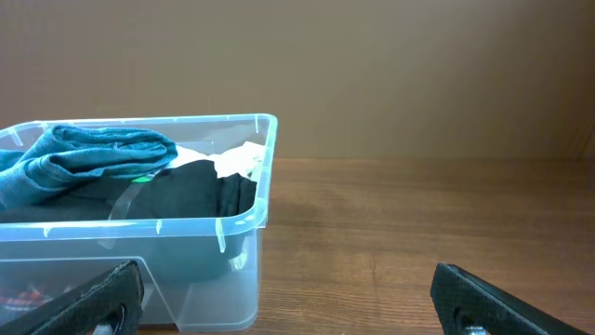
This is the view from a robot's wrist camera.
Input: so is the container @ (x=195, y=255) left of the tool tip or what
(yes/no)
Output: Yes.
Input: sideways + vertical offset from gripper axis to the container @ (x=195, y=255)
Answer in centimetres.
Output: 7.6 centimetres left and 8.5 centimetres down.
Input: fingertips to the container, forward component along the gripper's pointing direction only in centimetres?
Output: 10.7 centimetres.
